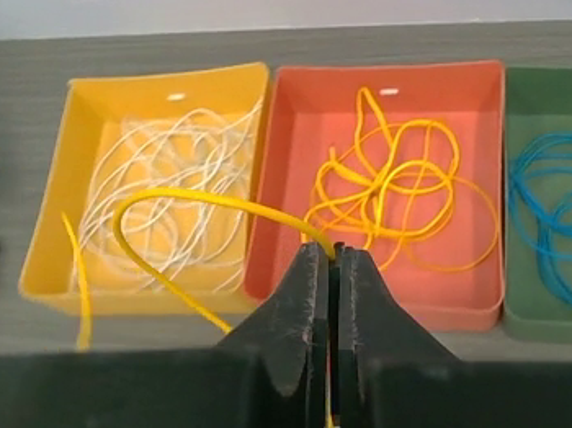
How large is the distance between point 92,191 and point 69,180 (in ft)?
0.092

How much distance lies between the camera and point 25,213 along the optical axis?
617mm

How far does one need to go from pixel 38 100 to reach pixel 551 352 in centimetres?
54.1

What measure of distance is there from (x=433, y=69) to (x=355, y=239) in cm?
14.9

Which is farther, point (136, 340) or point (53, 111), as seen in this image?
point (53, 111)

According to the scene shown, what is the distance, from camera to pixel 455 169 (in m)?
0.515

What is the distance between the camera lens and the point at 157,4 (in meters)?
0.631

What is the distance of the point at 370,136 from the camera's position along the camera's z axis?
551mm

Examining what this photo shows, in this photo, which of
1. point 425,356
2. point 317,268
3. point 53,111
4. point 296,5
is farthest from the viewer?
point 53,111

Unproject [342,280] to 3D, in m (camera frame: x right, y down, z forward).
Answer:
(0.011, 0.012, 0.118)

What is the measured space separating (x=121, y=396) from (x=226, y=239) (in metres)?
0.512

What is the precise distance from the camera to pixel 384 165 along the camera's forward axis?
524 mm

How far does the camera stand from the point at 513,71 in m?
0.472

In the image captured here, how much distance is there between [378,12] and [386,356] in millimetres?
549

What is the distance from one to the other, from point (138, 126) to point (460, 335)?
0.353m

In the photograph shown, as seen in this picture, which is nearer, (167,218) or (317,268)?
(317,268)

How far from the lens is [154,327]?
0.533 metres

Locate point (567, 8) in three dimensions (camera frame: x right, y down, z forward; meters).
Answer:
(0.250, -0.182, 0.539)

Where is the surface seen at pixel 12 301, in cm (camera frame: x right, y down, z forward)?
(-23.5, 7.5, 58.0)

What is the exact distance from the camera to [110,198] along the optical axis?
1.932 ft

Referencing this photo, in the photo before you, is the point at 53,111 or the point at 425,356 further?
the point at 53,111

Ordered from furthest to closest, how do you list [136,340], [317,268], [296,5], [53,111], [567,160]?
[53,111] > [296,5] > [136,340] > [567,160] > [317,268]

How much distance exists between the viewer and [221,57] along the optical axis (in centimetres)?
63.7
